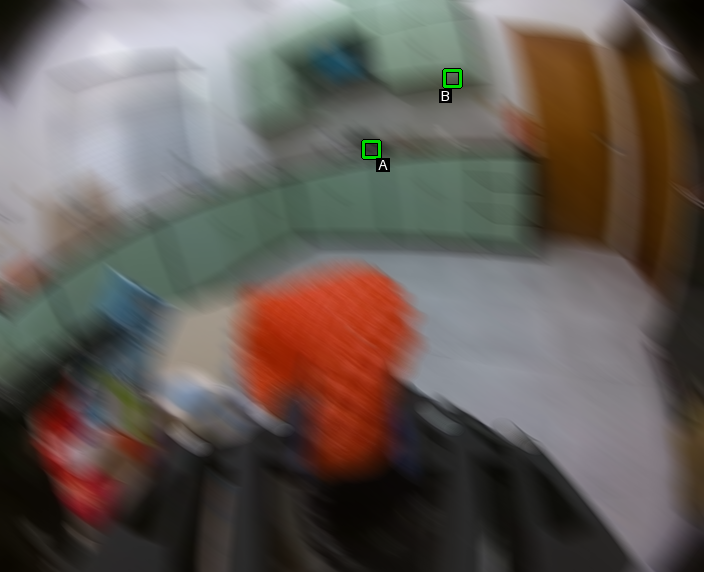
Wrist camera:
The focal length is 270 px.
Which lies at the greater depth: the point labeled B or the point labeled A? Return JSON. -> {"result": "point labeled A"}
